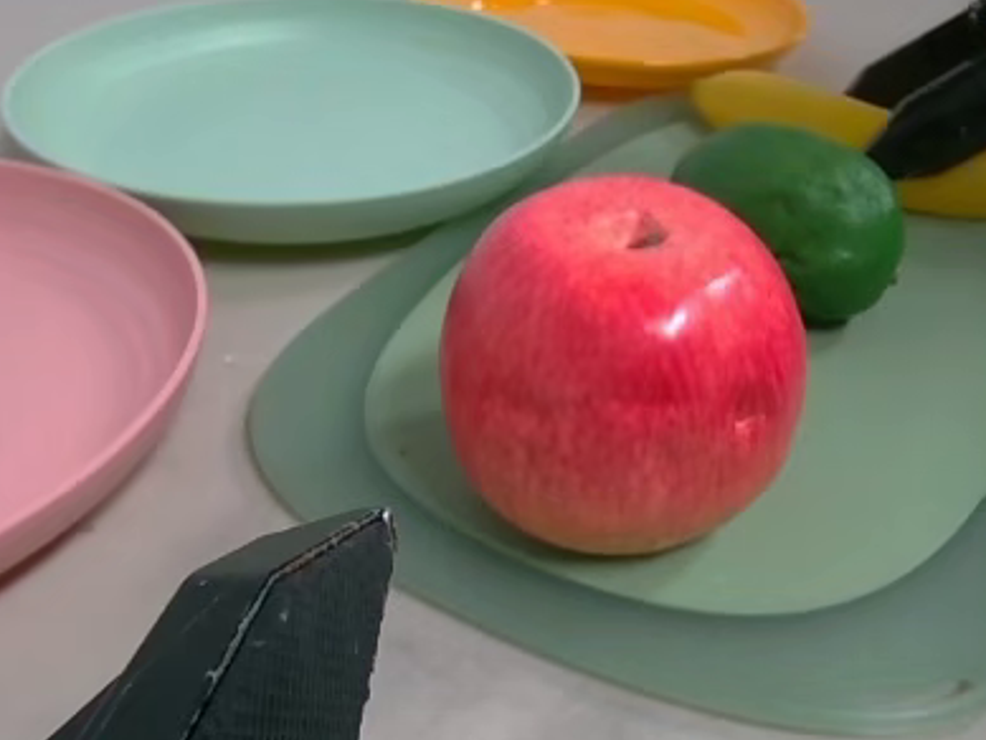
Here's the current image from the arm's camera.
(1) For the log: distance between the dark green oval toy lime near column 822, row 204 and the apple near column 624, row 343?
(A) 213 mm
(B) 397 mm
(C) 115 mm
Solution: C
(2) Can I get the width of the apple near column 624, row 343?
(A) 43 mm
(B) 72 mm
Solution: B
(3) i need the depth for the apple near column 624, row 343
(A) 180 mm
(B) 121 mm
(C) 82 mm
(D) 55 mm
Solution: A
